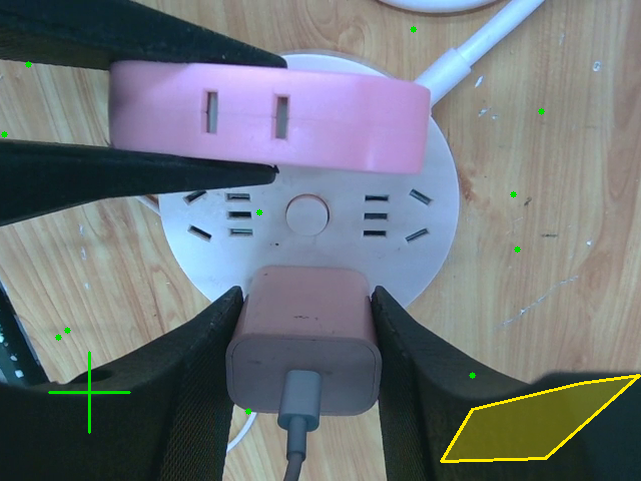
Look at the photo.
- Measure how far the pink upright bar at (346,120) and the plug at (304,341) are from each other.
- 60 mm
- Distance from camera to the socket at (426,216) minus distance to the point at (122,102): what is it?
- 63 mm
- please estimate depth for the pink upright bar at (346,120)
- 74 mm
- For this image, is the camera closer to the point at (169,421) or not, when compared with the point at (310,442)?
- Yes
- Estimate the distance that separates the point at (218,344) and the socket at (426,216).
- 76 mm
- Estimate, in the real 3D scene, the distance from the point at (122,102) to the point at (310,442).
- 205 mm
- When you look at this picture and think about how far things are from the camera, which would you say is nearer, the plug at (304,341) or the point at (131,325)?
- The plug at (304,341)
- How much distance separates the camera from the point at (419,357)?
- 83 mm
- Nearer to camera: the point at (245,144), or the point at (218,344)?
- The point at (245,144)
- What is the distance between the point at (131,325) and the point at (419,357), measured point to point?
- 161 mm
